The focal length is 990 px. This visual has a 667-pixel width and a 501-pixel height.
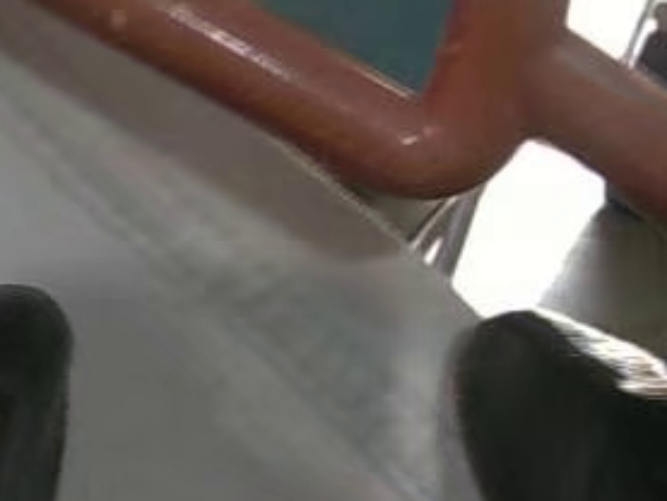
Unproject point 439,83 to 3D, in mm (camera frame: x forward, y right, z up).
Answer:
(82, 8, 14)

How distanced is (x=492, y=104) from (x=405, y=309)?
0.126 feet

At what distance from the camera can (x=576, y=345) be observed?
97 millimetres

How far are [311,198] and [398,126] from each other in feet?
0.104

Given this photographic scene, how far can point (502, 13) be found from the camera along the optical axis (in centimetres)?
8.0

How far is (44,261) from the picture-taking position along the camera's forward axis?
10.9cm

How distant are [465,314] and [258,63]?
0.140ft

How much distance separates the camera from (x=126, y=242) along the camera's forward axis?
0.112 m

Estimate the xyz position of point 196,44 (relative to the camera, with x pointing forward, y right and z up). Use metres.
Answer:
(0.085, -0.012, 0.018)

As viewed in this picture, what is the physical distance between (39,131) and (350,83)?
0.131 ft

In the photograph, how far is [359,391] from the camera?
0.117m

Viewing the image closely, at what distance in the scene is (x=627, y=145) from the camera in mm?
82

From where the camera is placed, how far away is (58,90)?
103 mm

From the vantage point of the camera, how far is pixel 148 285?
0.114m

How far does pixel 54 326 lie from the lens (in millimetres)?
94

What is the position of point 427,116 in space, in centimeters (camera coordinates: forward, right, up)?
(8.2, 0.7, 1.1)

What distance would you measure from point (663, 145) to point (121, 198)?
0.058 metres
